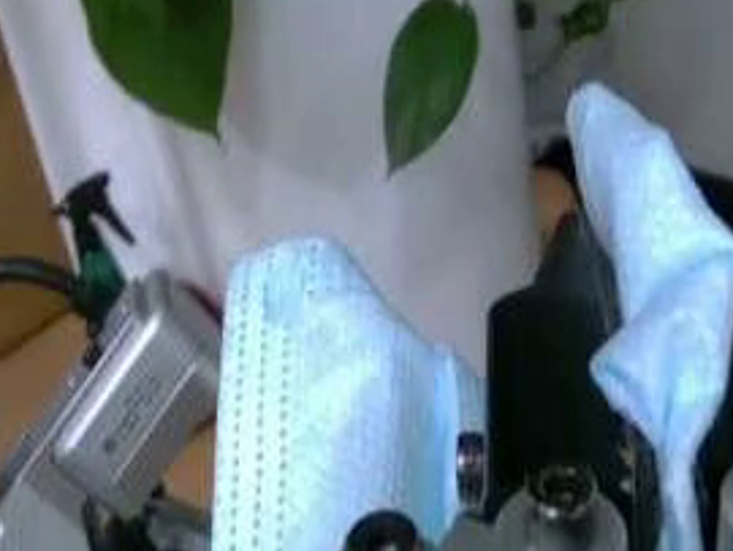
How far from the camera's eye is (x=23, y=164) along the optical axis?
1.280 m

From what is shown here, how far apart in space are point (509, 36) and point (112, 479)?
54.2cm

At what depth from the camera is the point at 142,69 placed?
630 millimetres

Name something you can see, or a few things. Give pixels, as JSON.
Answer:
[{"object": "pale-blue face mask", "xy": [671, 302]}]

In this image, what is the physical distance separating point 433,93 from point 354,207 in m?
0.207

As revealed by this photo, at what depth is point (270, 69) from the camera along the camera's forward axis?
28.29 inches

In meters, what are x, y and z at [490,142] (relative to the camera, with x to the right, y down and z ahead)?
(0.115, -0.092, 0.809)

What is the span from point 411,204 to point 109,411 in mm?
459

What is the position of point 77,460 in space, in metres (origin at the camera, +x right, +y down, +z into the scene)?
(-0.103, 0.050, 0.343)

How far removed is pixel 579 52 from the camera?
111.1 cm

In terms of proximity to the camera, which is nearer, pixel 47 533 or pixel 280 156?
pixel 47 533

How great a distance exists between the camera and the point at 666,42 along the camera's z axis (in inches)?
39.50

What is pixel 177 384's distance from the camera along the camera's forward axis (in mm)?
359

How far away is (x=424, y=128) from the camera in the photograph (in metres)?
0.584

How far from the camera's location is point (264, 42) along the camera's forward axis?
0.708m

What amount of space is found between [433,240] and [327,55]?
165 millimetres
